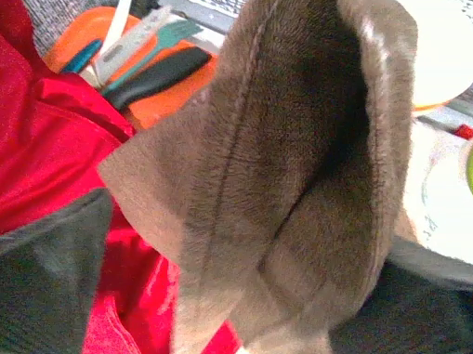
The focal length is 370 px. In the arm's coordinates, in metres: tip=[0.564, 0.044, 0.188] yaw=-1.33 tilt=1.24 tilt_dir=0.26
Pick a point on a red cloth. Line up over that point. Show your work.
Red cloth: pixel (13, 142)
Going straight down, the gripper lands at: (210, 244)
Offset right in the image ≈ -0.178 m
Offset up in the image ≈ 0.088 m
Image right, in the arm's axes = (cos(yaw), sin(yaw)) = (cos(-1.33), sin(-1.33)) = (0.238, -0.971)
Image up, in the arm's axes = (-sin(yaw), cos(yaw)) = (0.971, 0.238)
Move = offset right × image right + offset up × image up = -0.178 × (0.238, -0.971) + 0.088 × (0.971, 0.238) = (0.043, 0.194) m
Goal = tip + move = (0.564, 0.044) + (0.043, 0.194) = (0.607, 0.238) m
Length of the move = √(0.043² + 0.194²) = 0.199 m
Lined up before moving (within 0.02 m)? 0.199 ≥ 0.02, so no
